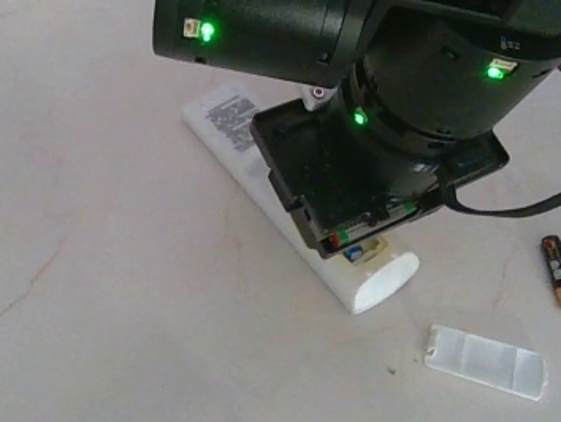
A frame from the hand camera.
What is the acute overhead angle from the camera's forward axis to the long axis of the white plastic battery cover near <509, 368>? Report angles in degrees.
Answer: 73 deg
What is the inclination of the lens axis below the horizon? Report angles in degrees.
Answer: 58 deg
